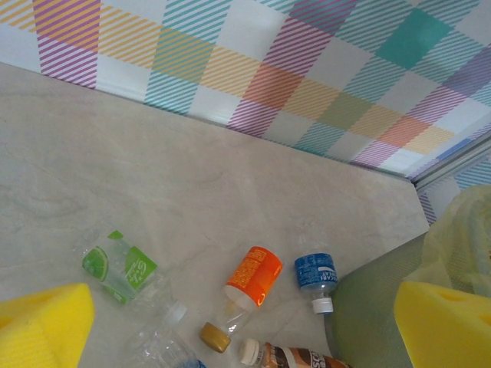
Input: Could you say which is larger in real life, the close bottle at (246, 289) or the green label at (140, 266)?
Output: The close bottle.
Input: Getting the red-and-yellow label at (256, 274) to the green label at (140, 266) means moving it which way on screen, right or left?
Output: Left.
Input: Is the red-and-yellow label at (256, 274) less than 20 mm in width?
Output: No.
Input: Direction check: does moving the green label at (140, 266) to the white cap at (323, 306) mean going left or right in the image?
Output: Right.
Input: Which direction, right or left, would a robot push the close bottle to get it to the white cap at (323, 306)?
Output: Right.
